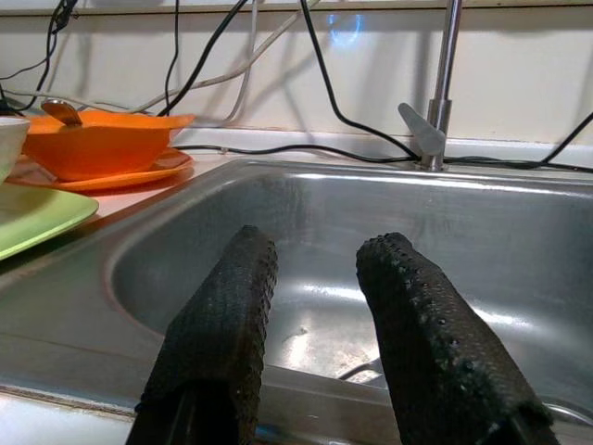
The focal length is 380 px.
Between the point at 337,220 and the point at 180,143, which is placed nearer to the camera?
the point at 337,220

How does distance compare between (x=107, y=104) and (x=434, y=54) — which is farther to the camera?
(x=107, y=104)

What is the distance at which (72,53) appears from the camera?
609 millimetres

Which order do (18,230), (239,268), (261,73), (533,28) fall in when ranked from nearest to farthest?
(239,268)
(18,230)
(533,28)
(261,73)

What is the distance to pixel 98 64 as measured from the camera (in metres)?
0.604

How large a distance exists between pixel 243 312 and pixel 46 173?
408 mm

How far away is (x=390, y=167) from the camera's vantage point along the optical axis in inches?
20.10

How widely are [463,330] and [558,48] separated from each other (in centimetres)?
55.0

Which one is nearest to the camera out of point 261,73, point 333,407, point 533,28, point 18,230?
point 333,407

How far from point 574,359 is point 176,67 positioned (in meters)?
0.646

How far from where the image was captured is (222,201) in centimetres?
39.7

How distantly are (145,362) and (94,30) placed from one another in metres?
0.637

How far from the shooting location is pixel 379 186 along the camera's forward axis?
1.505ft

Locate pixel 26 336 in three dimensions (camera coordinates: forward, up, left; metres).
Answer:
(0.137, -0.044, 0.100)

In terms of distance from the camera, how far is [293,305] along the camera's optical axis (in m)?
0.469

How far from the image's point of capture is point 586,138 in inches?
19.28

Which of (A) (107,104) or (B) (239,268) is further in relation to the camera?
(A) (107,104)

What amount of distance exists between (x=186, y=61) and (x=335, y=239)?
13.95 inches

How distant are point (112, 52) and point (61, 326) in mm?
579

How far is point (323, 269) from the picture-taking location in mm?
489

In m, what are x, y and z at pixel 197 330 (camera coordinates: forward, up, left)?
(0.064, -0.020, 0.017)

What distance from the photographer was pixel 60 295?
0.168 meters

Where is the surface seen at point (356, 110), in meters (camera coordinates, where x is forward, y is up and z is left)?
(0.543, 0.154, -0.089)
